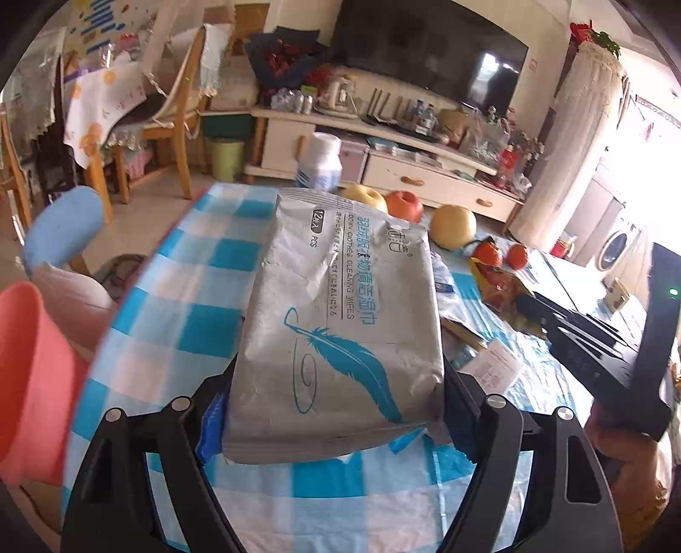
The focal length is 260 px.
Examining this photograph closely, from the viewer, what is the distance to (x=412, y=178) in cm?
136.2

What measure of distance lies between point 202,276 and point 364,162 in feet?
4.021

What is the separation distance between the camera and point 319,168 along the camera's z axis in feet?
1.014

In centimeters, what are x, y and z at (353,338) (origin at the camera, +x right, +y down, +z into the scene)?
(0.4, 2.1, 9.6)

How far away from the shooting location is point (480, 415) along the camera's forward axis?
65 mm

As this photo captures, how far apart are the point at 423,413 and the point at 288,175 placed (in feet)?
4.683

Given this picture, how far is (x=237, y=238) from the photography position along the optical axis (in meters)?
0.328

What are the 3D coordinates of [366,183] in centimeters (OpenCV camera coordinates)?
(13.2, -54.0, 136.7)

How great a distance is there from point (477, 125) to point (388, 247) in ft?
5.331

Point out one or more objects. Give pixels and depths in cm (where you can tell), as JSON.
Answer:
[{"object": "pink bin", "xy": [30, 383]}, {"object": "checked counter", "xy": [179, 298], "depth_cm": 23.8}, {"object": "grey wipes packet", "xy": [341, 315], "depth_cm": 10.3}]

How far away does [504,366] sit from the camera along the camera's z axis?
0.747 feet

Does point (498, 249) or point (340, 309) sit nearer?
point (340, 309)

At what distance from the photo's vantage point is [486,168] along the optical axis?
4.360 feet

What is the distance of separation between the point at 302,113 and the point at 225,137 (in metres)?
0.465

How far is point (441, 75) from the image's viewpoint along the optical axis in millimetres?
1135

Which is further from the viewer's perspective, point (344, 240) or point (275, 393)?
point (344, 240)

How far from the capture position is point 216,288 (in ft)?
0.856
